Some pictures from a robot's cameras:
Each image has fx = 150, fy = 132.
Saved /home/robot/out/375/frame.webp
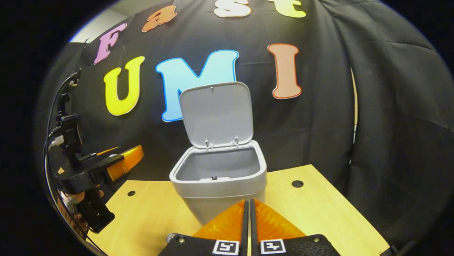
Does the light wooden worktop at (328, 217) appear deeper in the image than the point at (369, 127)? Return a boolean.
false
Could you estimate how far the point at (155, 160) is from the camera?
~66.0 cm
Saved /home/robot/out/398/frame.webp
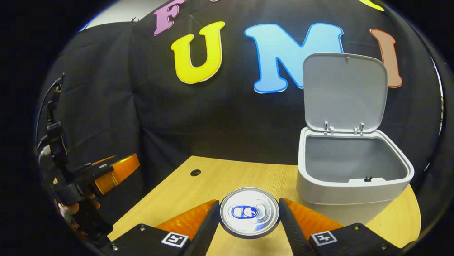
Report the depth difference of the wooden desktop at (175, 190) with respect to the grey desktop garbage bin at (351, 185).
~41.3 cm
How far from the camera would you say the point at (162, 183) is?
~58.3 cm
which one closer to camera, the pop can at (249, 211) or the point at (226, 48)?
the pop can at (249, 211)
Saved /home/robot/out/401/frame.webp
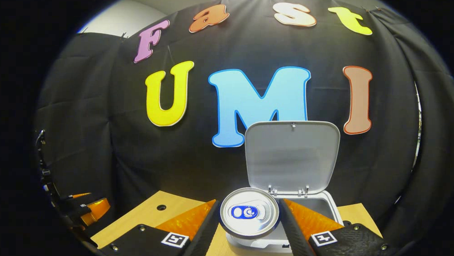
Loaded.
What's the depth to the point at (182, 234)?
~6.7 cm
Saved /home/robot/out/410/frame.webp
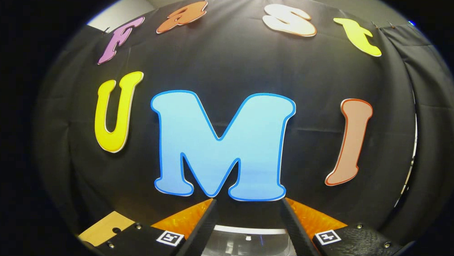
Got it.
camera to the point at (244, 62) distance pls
~32.6 cm
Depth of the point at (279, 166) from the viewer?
~30.4 cm
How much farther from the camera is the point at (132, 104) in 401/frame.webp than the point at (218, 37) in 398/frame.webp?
21.4 cm
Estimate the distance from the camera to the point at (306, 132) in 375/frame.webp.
~64.0 cm
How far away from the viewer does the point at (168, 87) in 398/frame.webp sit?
~67.7 cm
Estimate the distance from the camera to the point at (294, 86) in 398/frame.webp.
~43.1 cm
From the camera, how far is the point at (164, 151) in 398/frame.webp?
~84.6 cm
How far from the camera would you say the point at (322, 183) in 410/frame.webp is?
~30.7 cm
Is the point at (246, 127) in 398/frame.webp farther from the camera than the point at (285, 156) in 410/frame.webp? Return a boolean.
true
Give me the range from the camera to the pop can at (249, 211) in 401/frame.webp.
~10.6 cm
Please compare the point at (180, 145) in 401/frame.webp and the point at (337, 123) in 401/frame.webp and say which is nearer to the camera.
the point at (337, 123) in 401/frame.webp
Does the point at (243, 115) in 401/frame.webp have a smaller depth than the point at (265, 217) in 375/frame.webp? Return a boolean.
false
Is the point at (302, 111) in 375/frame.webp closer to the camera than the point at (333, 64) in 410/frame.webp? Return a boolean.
false
